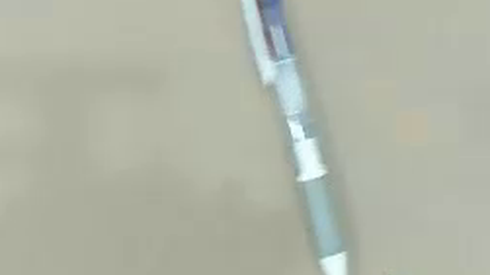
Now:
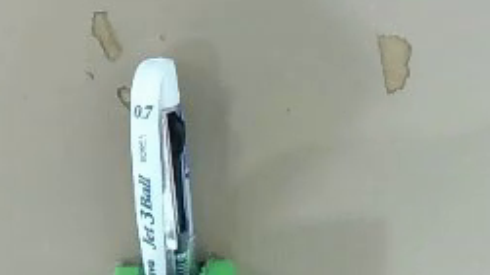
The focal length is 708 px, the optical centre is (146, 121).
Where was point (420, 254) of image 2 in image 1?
[434, 74]
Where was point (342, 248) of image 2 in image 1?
[393, 68]
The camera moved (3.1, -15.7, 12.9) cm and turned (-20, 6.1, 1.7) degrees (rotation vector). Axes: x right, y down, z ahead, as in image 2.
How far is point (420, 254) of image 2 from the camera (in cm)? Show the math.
Match in image 1: (434, 74)
Lens distortion: too large to triangulate
Depth by eye: about 15.3 cm
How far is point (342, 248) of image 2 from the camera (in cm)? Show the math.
Match in image 1: (393, 68)
Lens distortion: too large to triangulate
Depth by eye: about 15.2 cm
